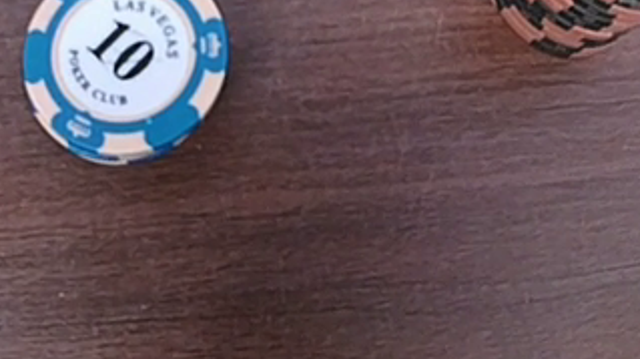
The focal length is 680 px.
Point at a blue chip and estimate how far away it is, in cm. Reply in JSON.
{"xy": [127, 43], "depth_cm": 12.7}
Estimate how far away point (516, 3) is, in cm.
14.7
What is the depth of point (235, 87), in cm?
14.4
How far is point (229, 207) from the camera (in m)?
0.137
